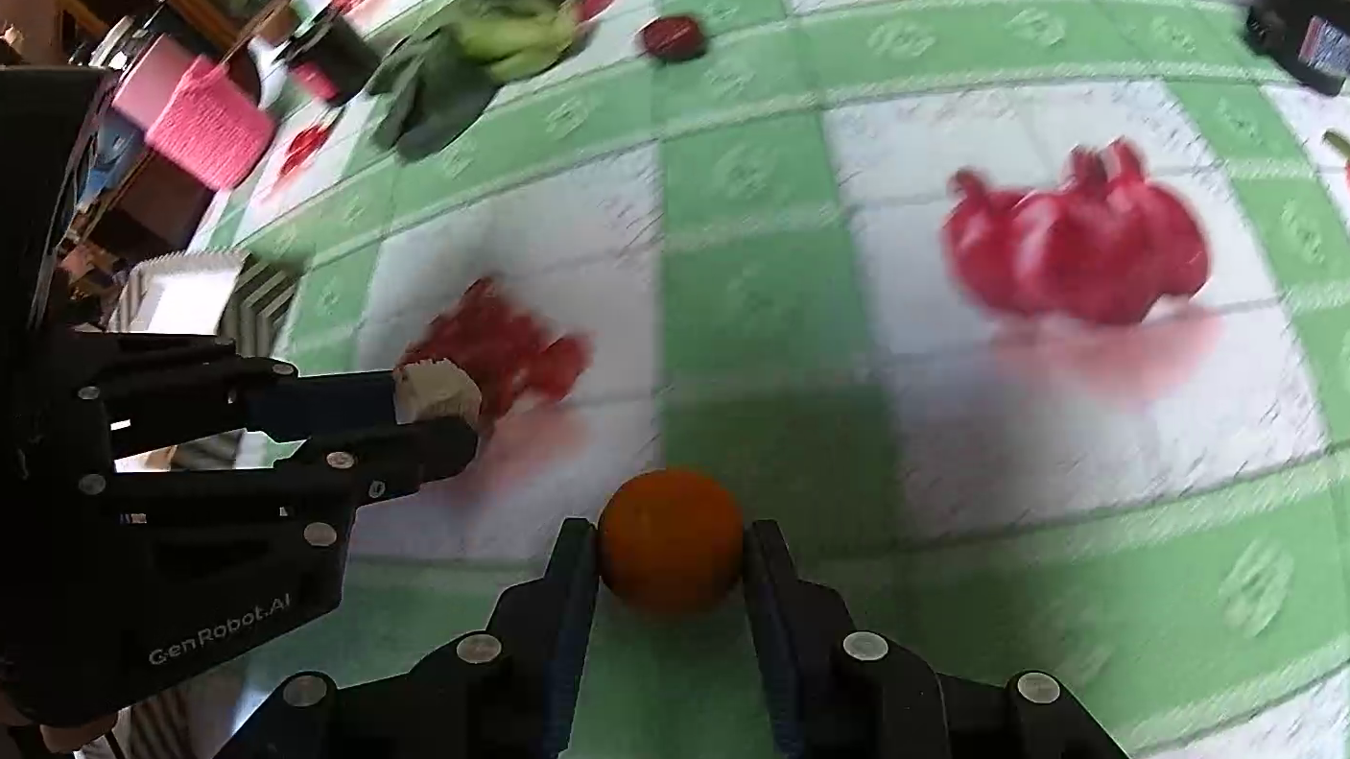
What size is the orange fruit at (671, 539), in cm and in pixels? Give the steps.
Actual size ≈ 2.9 cm
Opposite edges: (671, 468), (671, 613)
Size in the image = 613 - 468 = 145 px
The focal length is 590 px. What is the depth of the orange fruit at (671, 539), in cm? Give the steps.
Depth = focal length · actual size / size in the image = 590 · 2.9 / 145 = 11.8 cm
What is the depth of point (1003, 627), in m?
0.109
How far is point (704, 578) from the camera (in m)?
0.108
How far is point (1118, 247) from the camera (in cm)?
12.7
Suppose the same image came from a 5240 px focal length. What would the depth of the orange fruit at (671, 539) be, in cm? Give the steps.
Depth = focal length · actual size / size in the image = 5240 · 2.9 / 145 = 104.8 cm
